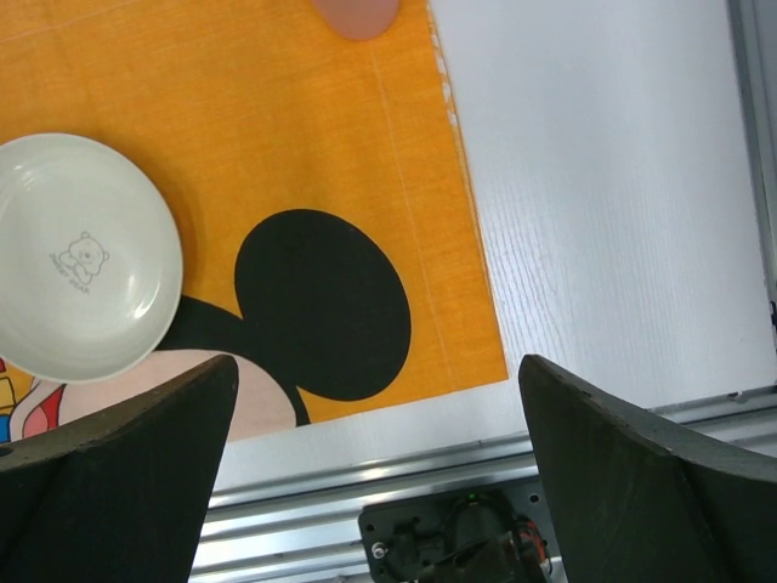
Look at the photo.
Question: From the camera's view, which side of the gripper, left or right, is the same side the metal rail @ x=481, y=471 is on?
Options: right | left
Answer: right

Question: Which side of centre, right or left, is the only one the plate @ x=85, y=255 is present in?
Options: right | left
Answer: left

